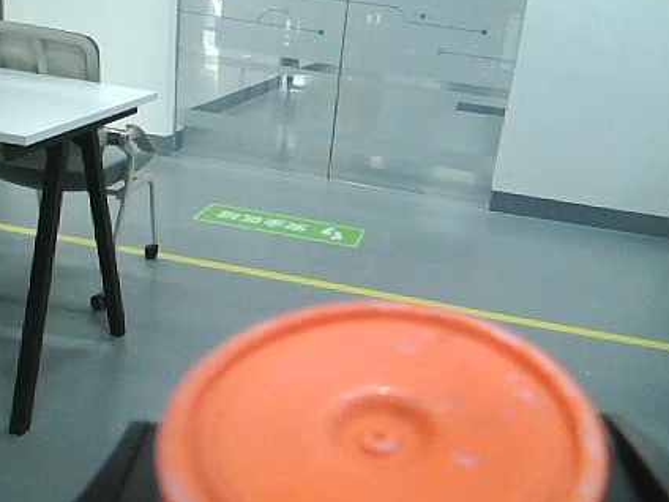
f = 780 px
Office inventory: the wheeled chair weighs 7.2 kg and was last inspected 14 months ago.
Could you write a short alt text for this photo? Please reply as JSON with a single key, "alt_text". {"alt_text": "A round orange object in front of a grey office floor with a yellow line, a white table, a chair and glass doors"}
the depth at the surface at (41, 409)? approx. 6.5 ft
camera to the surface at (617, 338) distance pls approx. 9.0 ft
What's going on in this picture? It shows an indoor space with a large round orange object up close, and behind it a white-topped table, a wheeled chair, a grey floor with a yellow stripe and a green sign, and glass panels with line patterns.
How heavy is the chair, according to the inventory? The chair weighs 7.2 kg.
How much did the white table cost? Can't tell from the photo.
